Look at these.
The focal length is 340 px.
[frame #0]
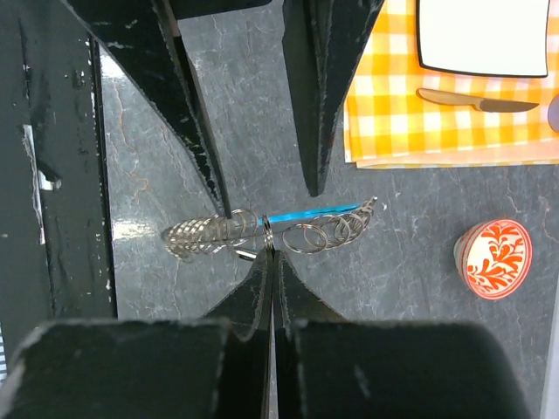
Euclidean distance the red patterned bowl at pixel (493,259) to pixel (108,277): 0.535 m
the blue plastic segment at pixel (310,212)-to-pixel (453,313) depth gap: 0.104 m
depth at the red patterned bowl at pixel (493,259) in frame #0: 0.511 m
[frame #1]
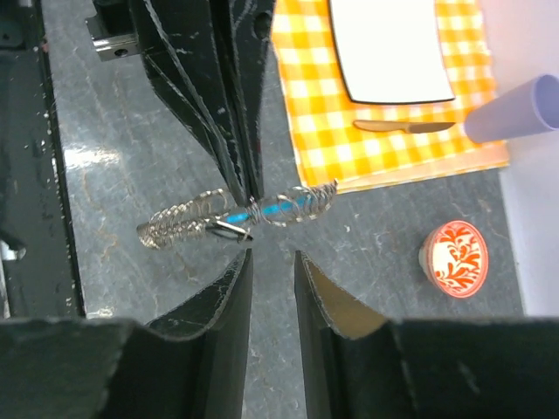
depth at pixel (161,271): 0.405 m
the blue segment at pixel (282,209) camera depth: 0.171 m
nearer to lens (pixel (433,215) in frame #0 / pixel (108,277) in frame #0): Pixel (108,277) in frame #0
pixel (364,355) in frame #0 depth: 0.032 m
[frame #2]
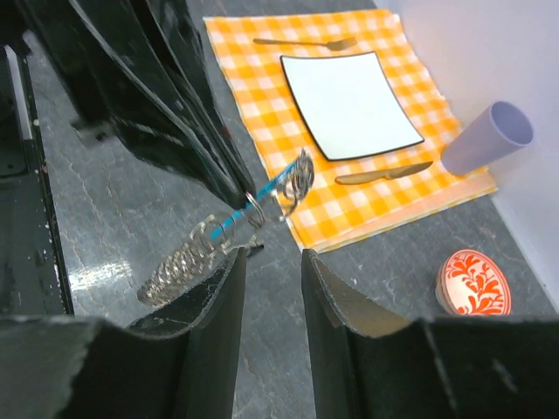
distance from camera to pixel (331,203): 0.528 m
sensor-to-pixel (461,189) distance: 0.624 m
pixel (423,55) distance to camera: 0.740 m
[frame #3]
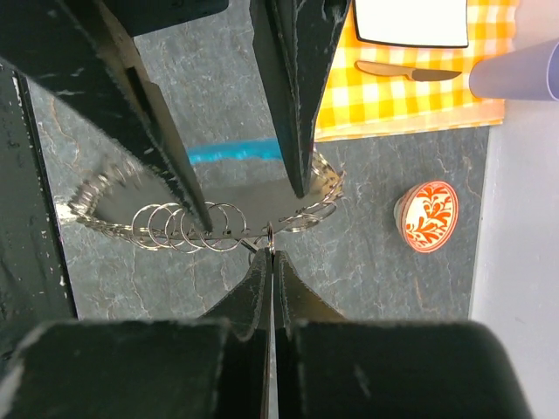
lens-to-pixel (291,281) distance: 0.105 m
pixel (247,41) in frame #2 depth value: 0.612 m
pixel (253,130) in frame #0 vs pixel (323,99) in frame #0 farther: Pixel (253,130) in frame #0
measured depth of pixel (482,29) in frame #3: 0.559 m
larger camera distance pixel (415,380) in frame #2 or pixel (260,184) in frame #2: Pixel (260,184) in frame #2
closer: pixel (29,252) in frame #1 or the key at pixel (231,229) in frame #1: The key at pixel (231,229) in frame #1
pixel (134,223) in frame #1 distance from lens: 0.399 m
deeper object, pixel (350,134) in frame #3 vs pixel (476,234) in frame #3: Pixel (476,234) in frame #3
